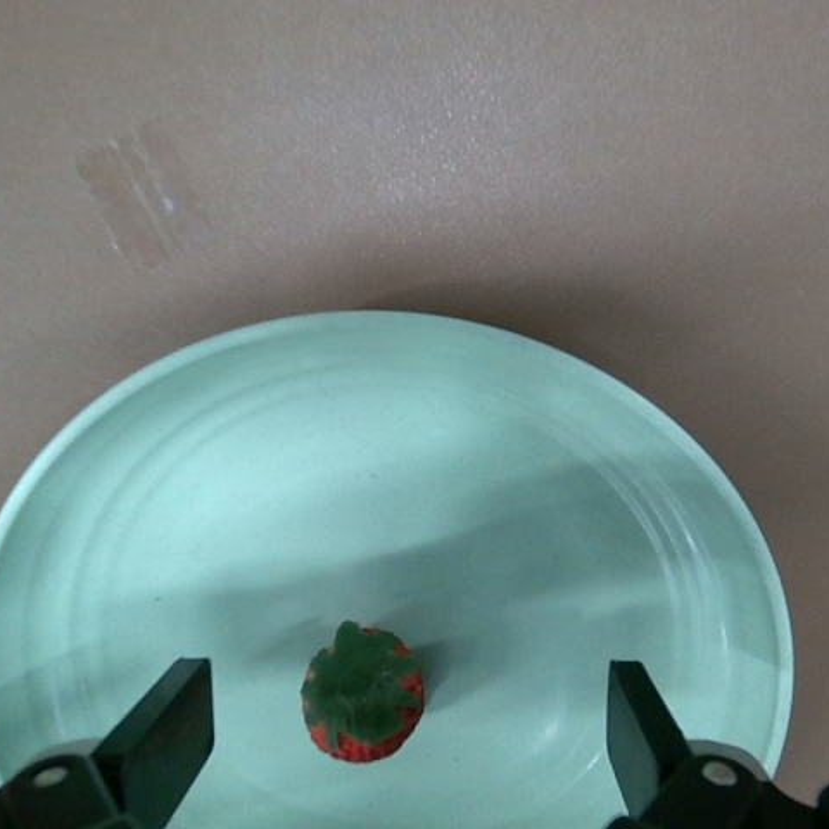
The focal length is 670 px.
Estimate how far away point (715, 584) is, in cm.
16.5
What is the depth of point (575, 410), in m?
0.154
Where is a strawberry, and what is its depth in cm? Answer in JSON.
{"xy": [360, 693], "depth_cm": 15.7}
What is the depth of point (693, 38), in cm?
14.7
